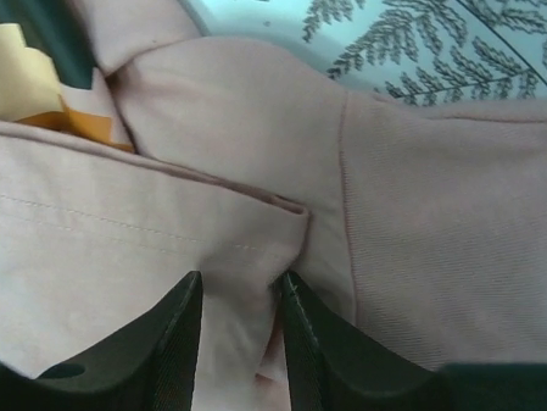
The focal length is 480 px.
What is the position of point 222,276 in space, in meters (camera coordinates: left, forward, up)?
(0.016, 0.144, -0.021)

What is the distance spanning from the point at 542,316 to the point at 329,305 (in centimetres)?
5.4

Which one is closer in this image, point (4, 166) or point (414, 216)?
point (414, 216)

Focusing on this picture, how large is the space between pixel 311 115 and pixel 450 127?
3.2 centimetres

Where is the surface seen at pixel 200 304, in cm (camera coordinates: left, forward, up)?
(2.1, 13.3, -2.8)

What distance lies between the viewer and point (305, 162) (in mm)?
125

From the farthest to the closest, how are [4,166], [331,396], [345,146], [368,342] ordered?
[4,166] > [345,146] > [368,342] > [331,396]

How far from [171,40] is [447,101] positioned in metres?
0.07

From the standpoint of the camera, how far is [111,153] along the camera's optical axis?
0.460 ft

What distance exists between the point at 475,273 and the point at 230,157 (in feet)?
0.23

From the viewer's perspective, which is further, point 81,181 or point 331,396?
point 81,181

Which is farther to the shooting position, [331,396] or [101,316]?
[101,316]

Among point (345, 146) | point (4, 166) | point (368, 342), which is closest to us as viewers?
point (368, 342)

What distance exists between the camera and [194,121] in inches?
5.21

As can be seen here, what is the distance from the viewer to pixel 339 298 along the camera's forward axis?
13.8cm

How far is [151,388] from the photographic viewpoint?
7.1 centimetres

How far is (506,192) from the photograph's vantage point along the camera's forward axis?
11.2cm

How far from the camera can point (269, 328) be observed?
0.490 ft

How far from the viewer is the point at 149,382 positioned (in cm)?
7.0

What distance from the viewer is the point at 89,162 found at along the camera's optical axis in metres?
0.14

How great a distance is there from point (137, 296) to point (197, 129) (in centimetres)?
6.0

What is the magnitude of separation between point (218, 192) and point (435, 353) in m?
0.07

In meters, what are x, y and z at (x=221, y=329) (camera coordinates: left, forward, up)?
(0.017, 0.150, -0.040)
